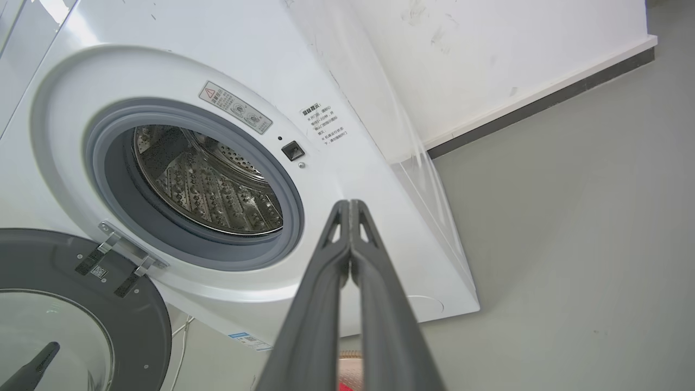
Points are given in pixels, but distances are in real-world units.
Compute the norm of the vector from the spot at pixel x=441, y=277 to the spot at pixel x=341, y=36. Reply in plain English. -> About 41.5cm apart.
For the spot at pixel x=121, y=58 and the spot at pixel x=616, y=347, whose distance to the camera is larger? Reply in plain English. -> That's the spot at pixel x=616, y=347.
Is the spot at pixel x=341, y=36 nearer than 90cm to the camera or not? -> yep
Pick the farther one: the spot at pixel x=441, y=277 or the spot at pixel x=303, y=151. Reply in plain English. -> The spot at pixel x=441, y=277 lies farther out.
